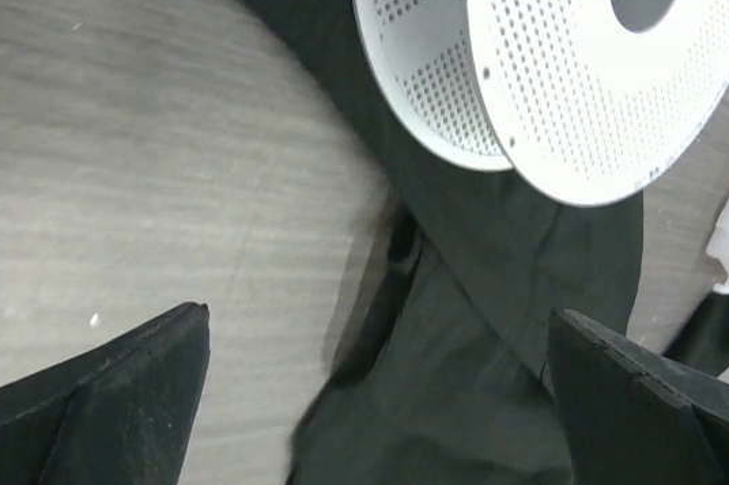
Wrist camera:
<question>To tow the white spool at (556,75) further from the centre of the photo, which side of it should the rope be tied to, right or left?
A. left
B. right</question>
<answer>B</answer>
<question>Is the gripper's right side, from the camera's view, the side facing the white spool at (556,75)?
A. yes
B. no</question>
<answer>A</answer>
